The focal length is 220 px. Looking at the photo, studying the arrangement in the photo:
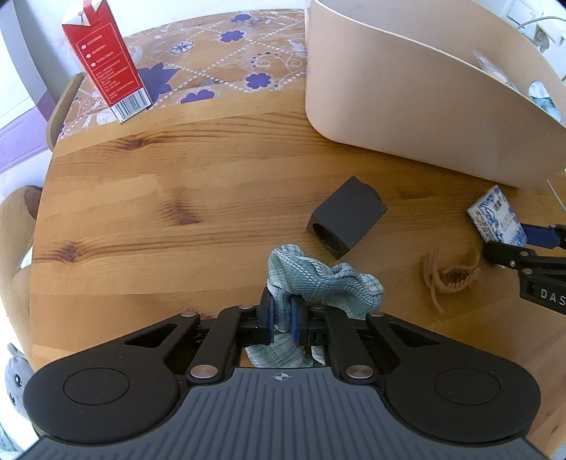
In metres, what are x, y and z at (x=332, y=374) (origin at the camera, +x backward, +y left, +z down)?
(-0.048, -0.013, 0.037)

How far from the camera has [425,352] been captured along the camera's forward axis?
0.050m

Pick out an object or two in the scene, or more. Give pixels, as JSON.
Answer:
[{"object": "teal scrunchie", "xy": [318, 280]}]

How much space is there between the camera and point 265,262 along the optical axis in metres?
0.139

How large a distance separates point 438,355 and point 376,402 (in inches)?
1.16

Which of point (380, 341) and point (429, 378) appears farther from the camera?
point (380, 341)

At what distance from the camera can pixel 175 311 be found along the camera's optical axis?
0.409 feet

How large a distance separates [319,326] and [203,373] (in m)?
0.053

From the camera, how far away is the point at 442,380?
36 mm

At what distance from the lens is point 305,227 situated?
14.7cm

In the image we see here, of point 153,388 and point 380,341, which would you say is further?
point 380,341

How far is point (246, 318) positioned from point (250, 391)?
0.052 metres

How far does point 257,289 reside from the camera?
0.441 ft

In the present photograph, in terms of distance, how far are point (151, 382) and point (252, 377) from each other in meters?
0.027

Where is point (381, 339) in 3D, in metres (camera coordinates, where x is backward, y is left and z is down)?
(-0.065, -0.035, 0.038)

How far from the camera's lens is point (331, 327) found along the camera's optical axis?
7.6 centimetres

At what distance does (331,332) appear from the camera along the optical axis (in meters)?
0.071
